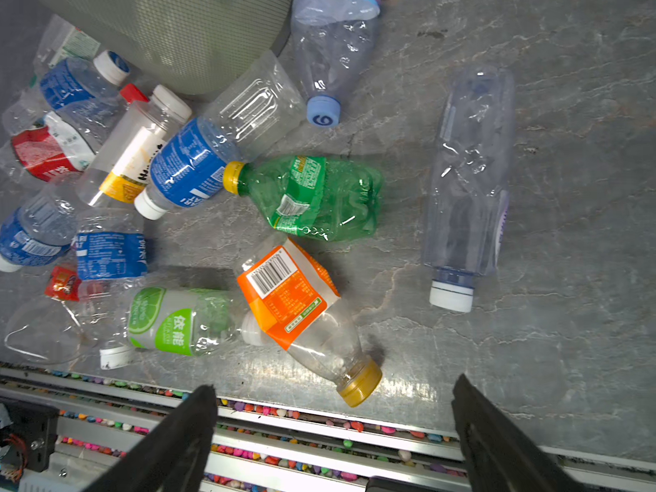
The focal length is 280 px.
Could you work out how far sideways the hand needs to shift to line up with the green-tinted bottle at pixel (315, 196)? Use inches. left 0.6
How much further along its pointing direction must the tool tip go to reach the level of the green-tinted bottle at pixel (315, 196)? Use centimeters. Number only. 19.0
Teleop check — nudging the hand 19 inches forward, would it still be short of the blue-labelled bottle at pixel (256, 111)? no
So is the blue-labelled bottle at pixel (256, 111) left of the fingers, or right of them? left
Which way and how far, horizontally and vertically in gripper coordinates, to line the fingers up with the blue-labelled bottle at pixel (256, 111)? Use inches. left 2.8 and up 2.8
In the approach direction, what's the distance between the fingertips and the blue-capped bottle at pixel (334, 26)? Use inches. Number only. 10.4
